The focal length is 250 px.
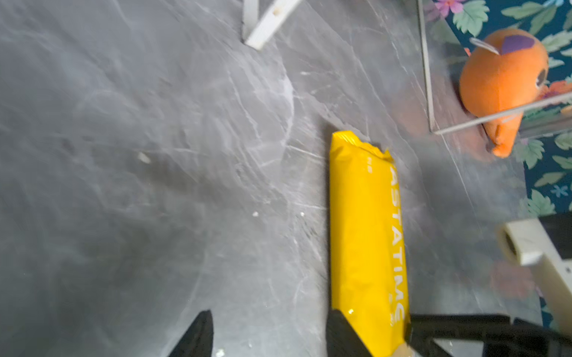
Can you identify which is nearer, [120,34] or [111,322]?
[111,322]

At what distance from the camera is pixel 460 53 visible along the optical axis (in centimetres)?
48.1

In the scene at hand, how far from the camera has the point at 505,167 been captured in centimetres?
55.8

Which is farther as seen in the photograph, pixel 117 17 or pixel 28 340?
pixel 117 17

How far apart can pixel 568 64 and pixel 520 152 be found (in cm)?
20.4

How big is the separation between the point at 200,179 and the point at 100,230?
0.051 metres

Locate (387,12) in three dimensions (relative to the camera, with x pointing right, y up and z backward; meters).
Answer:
(0.124, 0.192, -0.318)

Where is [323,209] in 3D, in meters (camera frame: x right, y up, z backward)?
(0.028, -0.023, -0.196)

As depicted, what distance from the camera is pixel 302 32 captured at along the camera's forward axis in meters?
0.212

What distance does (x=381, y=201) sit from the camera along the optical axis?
0.197 m

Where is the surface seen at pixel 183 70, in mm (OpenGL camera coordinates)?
(-60, 58, -142)

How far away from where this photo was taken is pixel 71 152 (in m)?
0.104

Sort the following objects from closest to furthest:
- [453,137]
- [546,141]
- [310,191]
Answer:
[310,191] → [453,137] → [546,141]

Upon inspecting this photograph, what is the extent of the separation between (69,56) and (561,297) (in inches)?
12.59

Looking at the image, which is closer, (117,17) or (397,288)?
(117,17)

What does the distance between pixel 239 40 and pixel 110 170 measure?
0.114 metres

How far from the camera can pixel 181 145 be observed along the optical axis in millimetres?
134

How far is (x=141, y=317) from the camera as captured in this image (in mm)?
110

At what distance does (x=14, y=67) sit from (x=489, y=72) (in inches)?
19.32

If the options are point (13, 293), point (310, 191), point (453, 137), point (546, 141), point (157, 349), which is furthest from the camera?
point (546, 141)

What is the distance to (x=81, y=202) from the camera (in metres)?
0.103

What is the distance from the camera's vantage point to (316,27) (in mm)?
225

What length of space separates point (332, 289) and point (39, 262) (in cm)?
16.0
